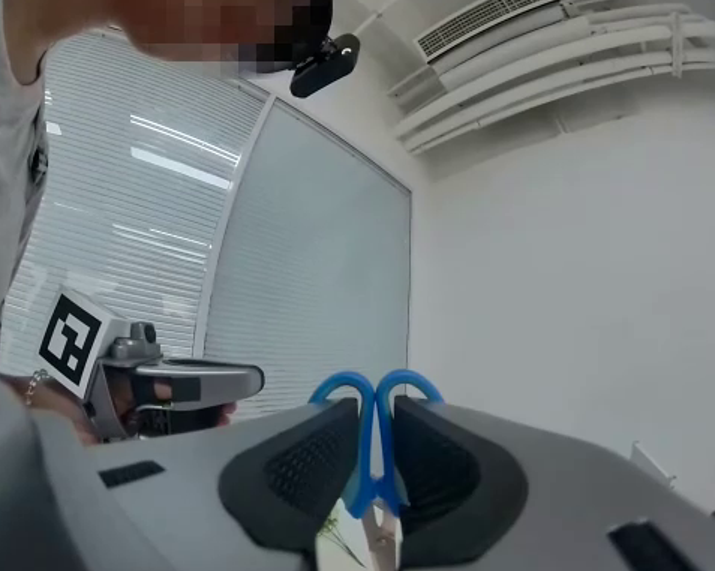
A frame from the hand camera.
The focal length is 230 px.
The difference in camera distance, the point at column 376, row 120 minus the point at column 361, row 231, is 20 cm.
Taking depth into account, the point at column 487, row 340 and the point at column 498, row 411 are 39 cm apart.
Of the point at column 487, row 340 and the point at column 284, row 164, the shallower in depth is the point at column 284, row 164.
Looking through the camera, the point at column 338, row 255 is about 106 cm away.
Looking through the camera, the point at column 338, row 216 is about 109 cm away.
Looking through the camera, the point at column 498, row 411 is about 98 cm away.
